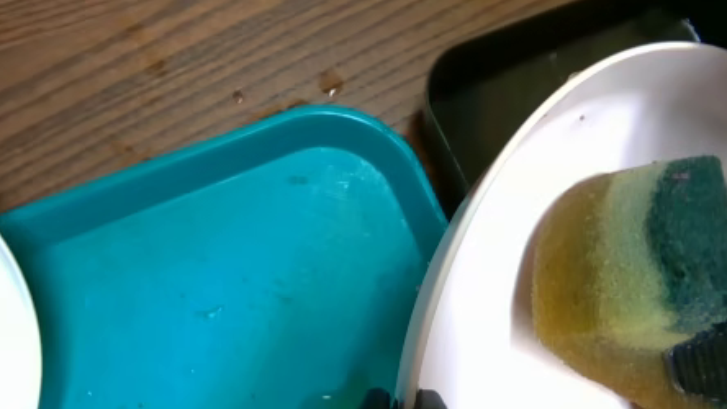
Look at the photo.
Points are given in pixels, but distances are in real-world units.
Between pixel (475, 152) and pixel (325, 203), the distance is 7.9 centimetres.
Pixel (238, 377) appears at a camera distance of 23.3 centimetres.
The depth at pixel (568, 306) is 11.7 centimetres.
As far as I can tell, pixel (325, 203) is 25.4 centimetres from the camera.
From the camera's viewpoint, the closer of pixel (139, 401) and pixel (475, 152) is pixel (139, 401).
Of pixel (667, 288) and pixel (117, 92), the lower depth value goes to pixel (667, 288).
A straight line from pixel (568, 306) to pixel (667, 288) would be 2.1 centimetres long.
